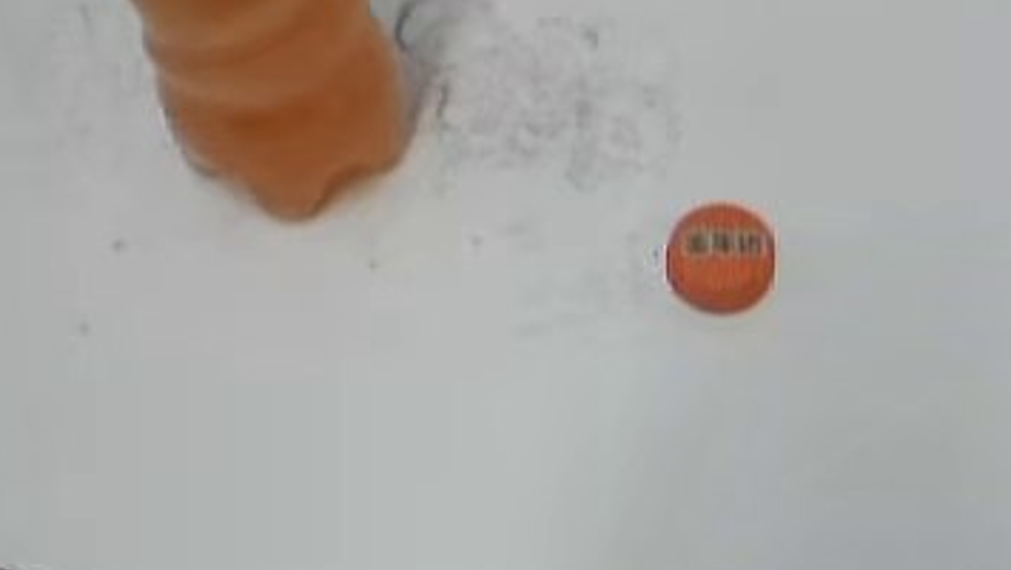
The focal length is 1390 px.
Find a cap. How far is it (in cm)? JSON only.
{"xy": [724, 260], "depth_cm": 36.4}
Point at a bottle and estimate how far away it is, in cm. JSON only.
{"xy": [269, 52], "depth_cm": 32.4}
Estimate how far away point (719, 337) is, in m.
0.369
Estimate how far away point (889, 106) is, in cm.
40.1
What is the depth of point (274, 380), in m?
0.361
